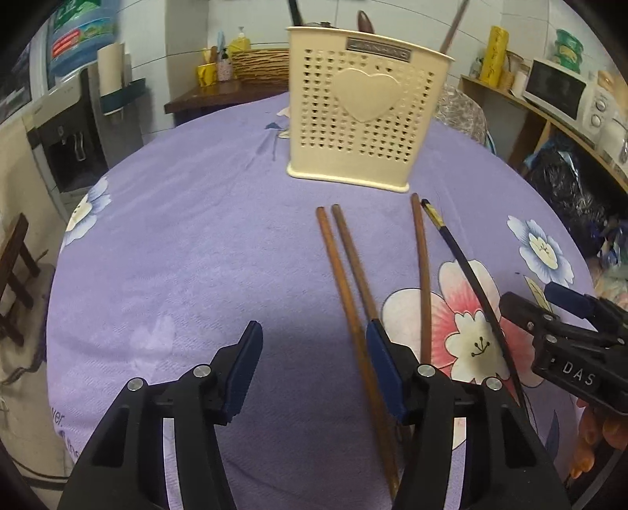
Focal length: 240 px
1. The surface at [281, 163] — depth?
About 0.253 m from the camera.
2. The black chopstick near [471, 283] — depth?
About 0.167 m from the camera.
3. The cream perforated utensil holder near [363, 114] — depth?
About 0.177 m from the camera.
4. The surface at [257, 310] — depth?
About 0.142 m from the camera.
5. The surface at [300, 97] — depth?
About 0.172 m from the camera.
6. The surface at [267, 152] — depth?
About 0.268 m from the camera.
